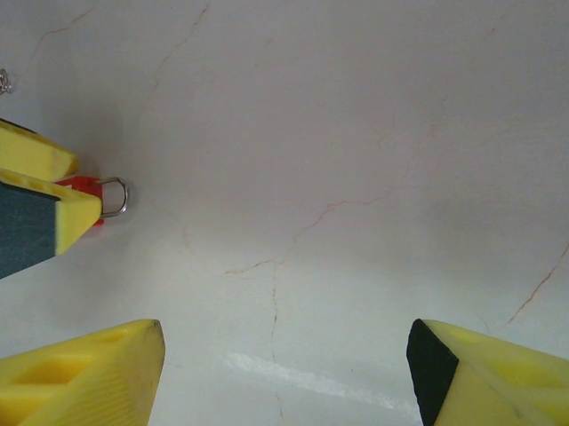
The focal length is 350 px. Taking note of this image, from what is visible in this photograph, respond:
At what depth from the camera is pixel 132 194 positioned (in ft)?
0.874

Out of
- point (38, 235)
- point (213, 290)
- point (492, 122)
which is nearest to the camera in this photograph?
point (492, 122)

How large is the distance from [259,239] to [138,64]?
17.0 cm

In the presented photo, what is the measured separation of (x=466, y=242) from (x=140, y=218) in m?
0.218

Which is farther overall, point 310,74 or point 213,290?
point 213,290

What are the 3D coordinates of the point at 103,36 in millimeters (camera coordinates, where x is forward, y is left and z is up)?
(285, 147, 145)

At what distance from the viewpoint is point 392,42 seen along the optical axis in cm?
18.6

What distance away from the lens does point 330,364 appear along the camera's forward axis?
0.197 meters

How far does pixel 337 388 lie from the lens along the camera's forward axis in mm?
195

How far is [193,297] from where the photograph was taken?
0.239m

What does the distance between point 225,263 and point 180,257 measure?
0.038 metres

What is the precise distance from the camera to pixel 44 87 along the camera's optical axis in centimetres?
31.8

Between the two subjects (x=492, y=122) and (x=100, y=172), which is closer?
(x=492, y=122)

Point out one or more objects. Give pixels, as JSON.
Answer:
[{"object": "key", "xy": [4, 81]}]

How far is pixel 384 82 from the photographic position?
7.38 inches

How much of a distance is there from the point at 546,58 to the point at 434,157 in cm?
6.3

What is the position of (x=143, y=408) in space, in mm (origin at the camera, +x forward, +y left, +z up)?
(83, 33, -47)

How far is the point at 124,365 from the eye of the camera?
74mm
